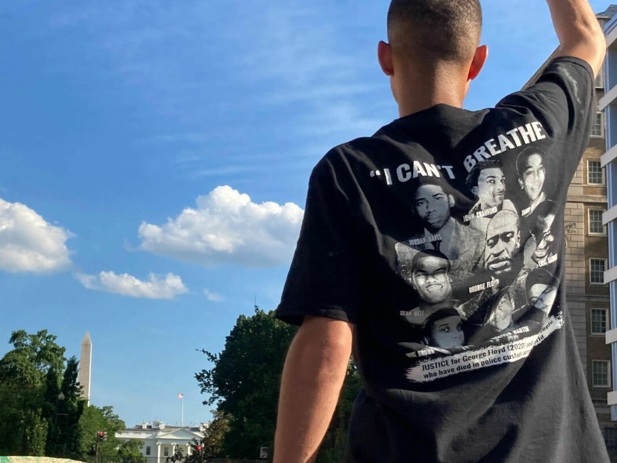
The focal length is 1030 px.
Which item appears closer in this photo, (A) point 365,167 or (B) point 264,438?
(A) point 365,167

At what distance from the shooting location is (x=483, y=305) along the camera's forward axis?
84.1 inches

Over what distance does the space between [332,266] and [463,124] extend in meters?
0.46

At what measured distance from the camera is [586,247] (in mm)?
63375

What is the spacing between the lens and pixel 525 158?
2.27 meters

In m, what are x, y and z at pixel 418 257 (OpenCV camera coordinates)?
(0.22, 0.05, 2.12)

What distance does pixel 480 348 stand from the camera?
210 cm

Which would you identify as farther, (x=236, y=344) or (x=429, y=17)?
(x=236, y=344)

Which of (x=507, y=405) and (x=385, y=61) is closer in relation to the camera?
(x=507, y=405)

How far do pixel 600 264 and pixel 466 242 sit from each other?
6404 cm

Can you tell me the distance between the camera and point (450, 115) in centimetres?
227

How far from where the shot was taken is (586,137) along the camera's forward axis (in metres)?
2.64

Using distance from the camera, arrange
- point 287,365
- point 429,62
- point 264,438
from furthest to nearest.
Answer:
point 264,438
point 429,62
point 287,365

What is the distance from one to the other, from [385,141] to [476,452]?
0.66 m

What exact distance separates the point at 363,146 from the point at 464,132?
0.22 meters

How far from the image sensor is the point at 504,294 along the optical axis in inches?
85.4

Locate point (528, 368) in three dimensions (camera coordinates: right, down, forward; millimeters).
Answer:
(448, 281, 2157)

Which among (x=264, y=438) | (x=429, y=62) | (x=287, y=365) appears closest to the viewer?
(x=287, y=365)

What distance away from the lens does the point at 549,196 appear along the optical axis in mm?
2313

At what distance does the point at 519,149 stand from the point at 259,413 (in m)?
68.2

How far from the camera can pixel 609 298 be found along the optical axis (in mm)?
56608

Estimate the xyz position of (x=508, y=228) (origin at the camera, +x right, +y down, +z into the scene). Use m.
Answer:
(0.42, -0.01, 2.21)

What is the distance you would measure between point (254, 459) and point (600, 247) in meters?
28.1
